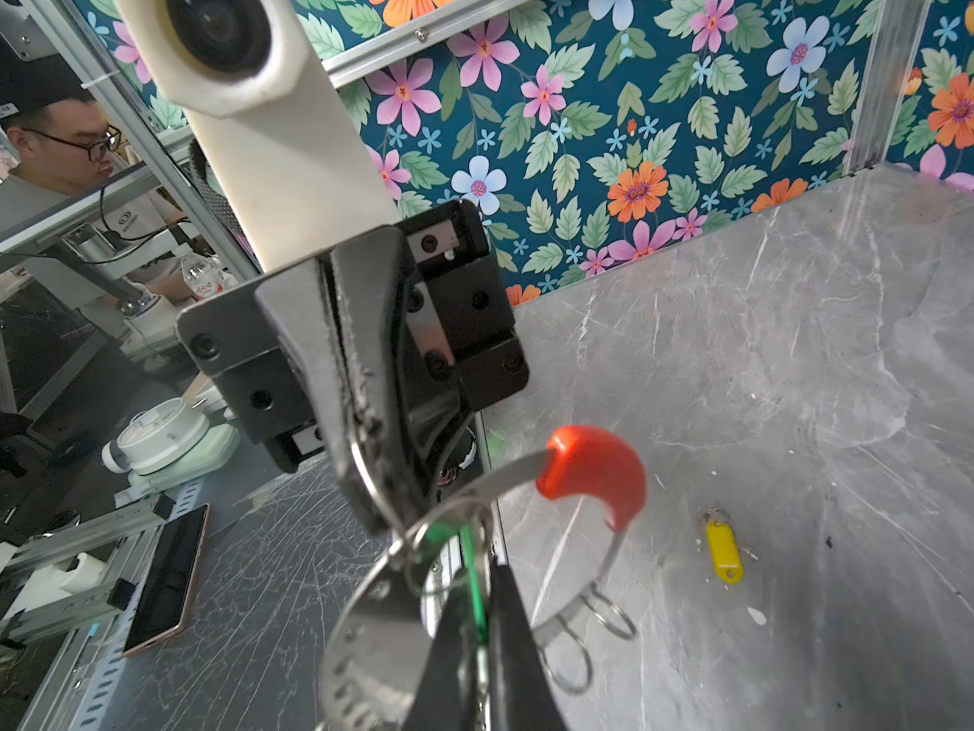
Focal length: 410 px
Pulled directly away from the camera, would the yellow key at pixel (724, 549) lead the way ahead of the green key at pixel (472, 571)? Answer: yes
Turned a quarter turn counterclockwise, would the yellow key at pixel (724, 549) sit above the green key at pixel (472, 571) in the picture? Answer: yes
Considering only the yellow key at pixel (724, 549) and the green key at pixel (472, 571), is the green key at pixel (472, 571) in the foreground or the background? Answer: the foreground
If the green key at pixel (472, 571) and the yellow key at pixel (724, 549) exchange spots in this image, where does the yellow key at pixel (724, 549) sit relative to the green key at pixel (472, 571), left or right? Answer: left
